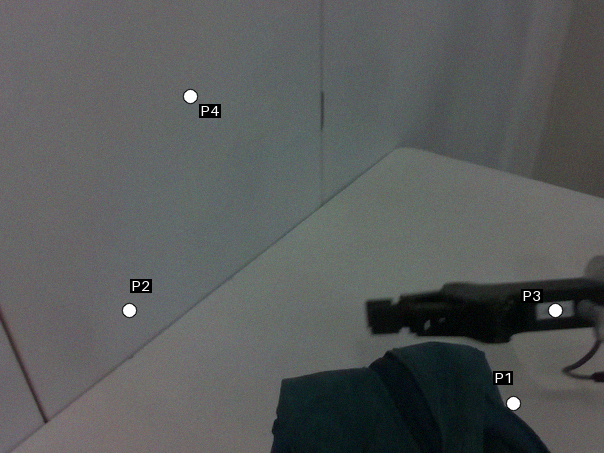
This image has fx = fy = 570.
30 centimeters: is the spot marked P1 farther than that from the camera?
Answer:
Yes
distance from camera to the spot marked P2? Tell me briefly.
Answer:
48.9 centimeters or so.
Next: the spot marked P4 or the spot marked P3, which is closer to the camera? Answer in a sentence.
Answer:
The spot marked P3 is closer.
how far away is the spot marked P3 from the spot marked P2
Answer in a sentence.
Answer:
I get 33.1 centimeters.
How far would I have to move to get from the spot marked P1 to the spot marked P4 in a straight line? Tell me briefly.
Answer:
Straight line: 35.6 centimeters.
